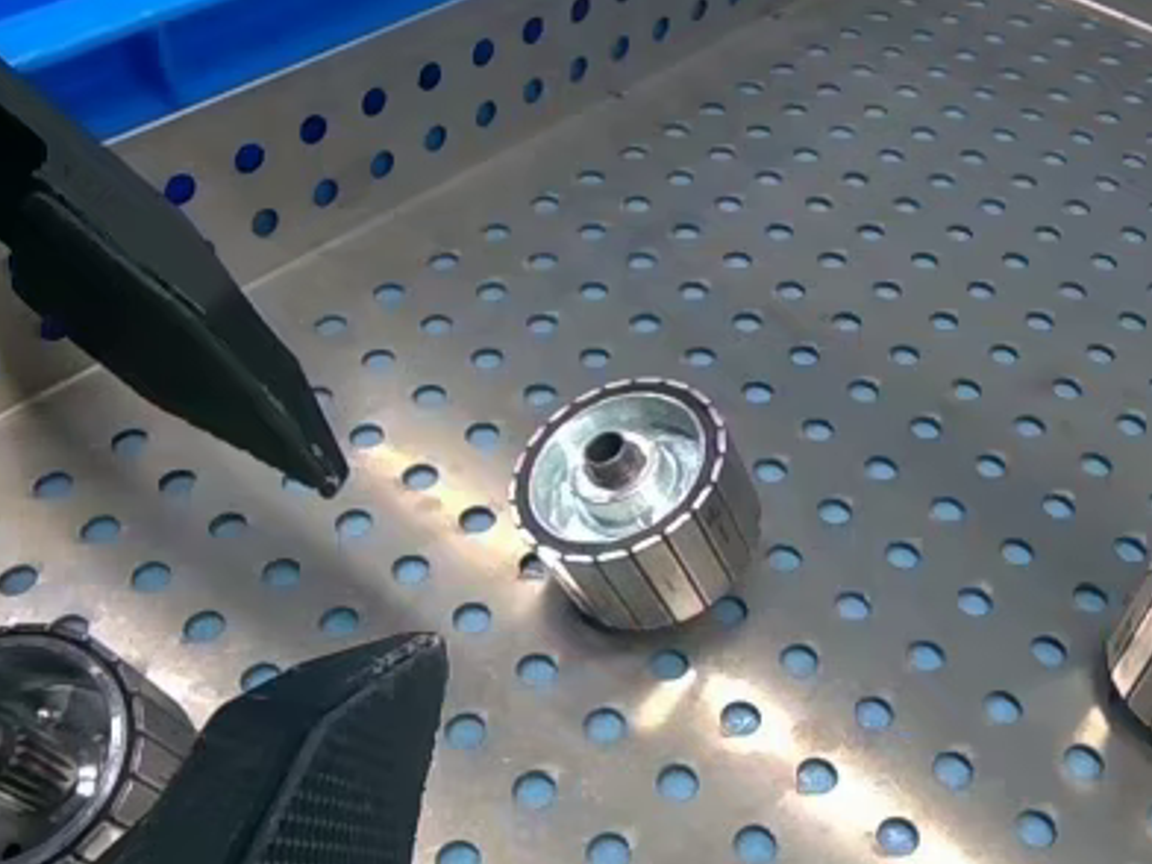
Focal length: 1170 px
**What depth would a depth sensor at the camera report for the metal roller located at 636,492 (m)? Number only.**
0.194

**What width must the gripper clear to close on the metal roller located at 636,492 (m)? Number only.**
0.038

